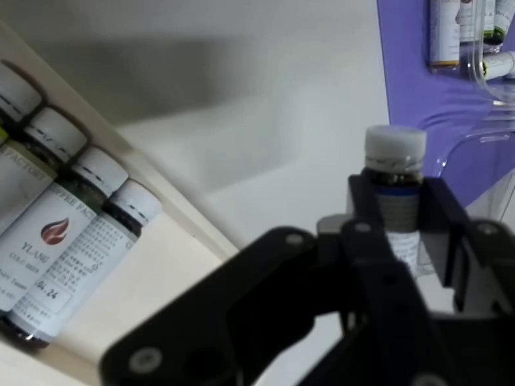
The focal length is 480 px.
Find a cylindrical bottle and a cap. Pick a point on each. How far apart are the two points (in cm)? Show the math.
Cylindrical bottle: pixel (38, 236), depth ≈ 19.6 cm
Cap: pixel (0, 85), depth ≈ 18.4 cm
Difference across the image ≈ 6.1 cm
Depth difference = 19.6 - 18.4 = 1.2 cm
Straight-line distance = sqrt(difference across the image^2 + depth difference^2) = sqrt(6.1^2 + 1.2^2) = 6.2 cm
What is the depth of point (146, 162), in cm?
22.9
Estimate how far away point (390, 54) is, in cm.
37.8
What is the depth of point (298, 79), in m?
0.32
